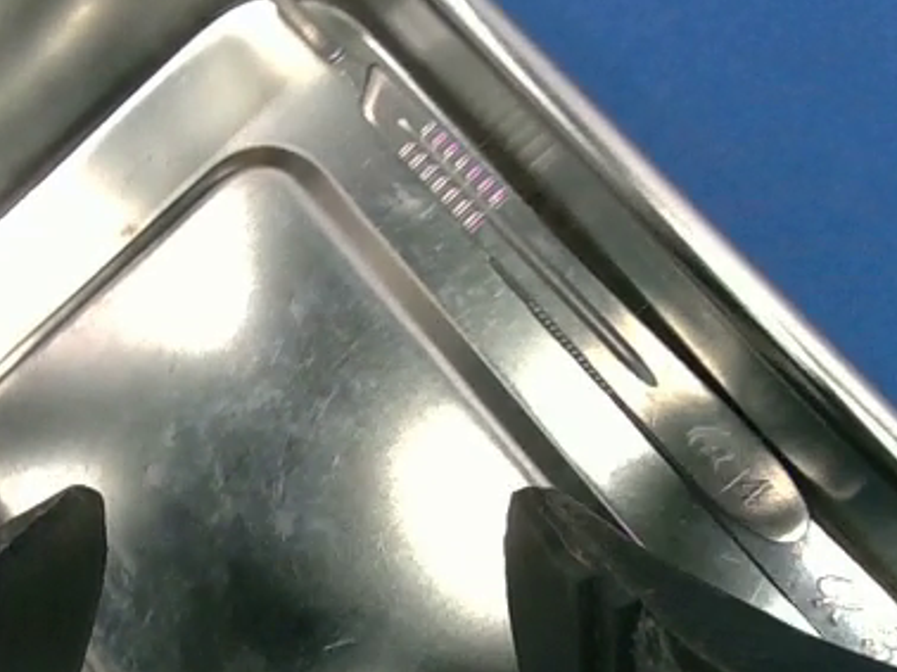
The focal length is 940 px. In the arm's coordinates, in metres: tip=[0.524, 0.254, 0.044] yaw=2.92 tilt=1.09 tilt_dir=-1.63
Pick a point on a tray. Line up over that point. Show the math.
Tray: at (200, 212)
Going straight down, the gripper lands at: (335, 510)
Offset right in the picture ~ -0.027 m
Offset up in the picture ~ 0.059 m
Picture right, in the arm's axes = (cos(yaw), sin(yaw)) = (cos(2.92), sin(2.92)) = (-0.976, 0.220)
Picture up, in the arm's axes = (-sin(yaw), cos(yaw)) = (-0.220, -0.976)
Move = offset right * picture right + offset up * picture up = -0.027 * (-0.976, 0.220) + 0.059 * (-0.220, -0.976) = (0.013, -0.064) m
Goal = tip + move = (0.524, 0.254) + (0.013, -0.064) = (0.537, 0.190) m
Length of the move = sqrt(0.013**2 + (-0.064)**2) = 0.065 m
Lined up before the move (within 0.02 m)? 0.065 >= 0.02, so no
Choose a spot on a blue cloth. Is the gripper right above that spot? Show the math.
Blue cloth: at (860, 62)
Going straight down, the gripper lands at: (335, 510)
Offset right in the picture ~ 0.090 m
Offset up in the picture ~ 0.069 m
Picture right, in the arm's axes = (cos(yaw), sin(yaw)) = (cos(2.92), sin(2.92)) = (-0.976, 0.220)
Picture up, in the arm's axes = (-sin(yaw), cos(yaw)) = (-0.220, -0.976)
Move = offset right * picture right + offset up * picture up = 0.090 * (-0.976, 0.220) + 0.069 * (-0.220, -0.976) = (-0.103, -0.048) m
Goal = tip + move = (0.524, 0.254) + (-0.103, -0.048) = (0.421, 0.206) m
Length of the move = sqrt((-0.103)**2 + (-0.048)**2) = 0.114 m
Lined up (within 0.02 m)? 0.114 >= 0.02, so no
